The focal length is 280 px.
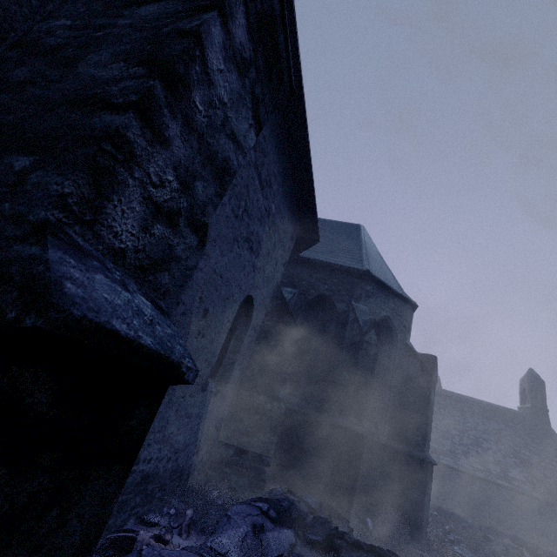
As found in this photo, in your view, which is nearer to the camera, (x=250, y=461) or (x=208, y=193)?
(x=208, y=193)

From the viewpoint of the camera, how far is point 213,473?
236 inches

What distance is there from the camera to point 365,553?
4.20 meters

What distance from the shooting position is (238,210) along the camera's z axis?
192 inches

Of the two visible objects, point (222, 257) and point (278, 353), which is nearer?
point (222, 257)

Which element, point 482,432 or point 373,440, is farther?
point 482,432

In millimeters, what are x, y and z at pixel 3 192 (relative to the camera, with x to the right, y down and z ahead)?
(-812, -253, 821)

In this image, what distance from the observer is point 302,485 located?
7.26 meters

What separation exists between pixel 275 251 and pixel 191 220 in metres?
5.91

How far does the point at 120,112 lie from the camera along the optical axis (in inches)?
35.8

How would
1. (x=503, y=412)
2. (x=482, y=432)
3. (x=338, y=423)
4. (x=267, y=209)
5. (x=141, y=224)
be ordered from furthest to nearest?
(x=503, y=412) → (x=482, y=432) → (x=338, y=423) → (x=267, y=209) → (x=141, y=224)

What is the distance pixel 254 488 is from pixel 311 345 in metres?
4.66

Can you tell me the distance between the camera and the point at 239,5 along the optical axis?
50.4 inches

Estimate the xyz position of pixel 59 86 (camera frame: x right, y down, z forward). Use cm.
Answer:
(-85, -75, 109)

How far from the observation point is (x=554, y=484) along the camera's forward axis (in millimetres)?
17688

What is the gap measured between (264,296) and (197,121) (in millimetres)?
5999

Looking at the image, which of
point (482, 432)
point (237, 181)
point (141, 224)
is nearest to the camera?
point (141, 224)

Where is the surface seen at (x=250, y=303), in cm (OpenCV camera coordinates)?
(-67, 58, 655)

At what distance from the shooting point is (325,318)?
10172mm

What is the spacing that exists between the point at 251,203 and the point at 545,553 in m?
20.9

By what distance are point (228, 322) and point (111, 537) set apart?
3.23m

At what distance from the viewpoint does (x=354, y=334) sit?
338 inches

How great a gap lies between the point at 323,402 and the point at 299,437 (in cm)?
130
